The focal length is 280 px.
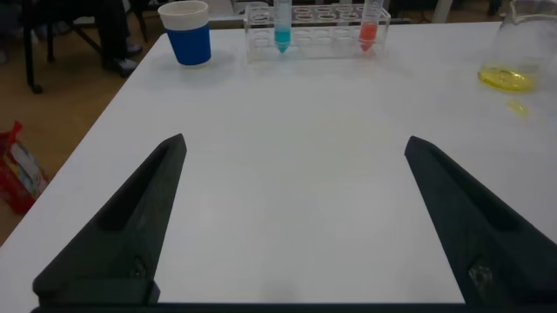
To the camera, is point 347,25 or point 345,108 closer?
point 345,108

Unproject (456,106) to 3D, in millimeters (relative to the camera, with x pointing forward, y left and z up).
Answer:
(385, -252, 68)

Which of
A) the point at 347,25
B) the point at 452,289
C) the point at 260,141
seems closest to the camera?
the point at 452,289

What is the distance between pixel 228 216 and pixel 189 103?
8.24 inches

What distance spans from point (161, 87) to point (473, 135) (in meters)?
0.441

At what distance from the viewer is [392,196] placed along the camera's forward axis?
0.912ft

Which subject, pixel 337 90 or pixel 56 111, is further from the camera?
pixel 56 111

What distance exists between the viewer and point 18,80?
1.995 m

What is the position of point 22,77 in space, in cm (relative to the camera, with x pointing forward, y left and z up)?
(202.7, 183.3, 56.7)

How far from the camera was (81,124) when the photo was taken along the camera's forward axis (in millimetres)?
1582

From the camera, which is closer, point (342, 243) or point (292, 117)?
point (342, 243)

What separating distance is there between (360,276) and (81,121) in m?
1.838

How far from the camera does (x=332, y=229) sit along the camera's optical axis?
253 mm

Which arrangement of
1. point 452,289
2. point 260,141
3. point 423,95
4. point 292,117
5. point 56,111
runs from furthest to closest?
1. point 56,111
2. point 423,95
3. point 292,117
4. point 260,141
5. point 452,289

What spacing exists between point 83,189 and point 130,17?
11.077 feet

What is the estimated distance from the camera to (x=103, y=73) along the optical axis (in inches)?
80.18

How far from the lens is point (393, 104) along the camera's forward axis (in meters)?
0.391

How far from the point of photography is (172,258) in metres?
0.237

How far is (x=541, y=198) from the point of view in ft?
0.888

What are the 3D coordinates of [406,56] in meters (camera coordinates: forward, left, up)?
(0.503, -0.240, 0.179)

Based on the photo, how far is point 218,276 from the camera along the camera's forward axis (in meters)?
0.225

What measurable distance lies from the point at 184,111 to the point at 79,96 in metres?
1.842

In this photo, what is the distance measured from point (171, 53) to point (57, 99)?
1.750m
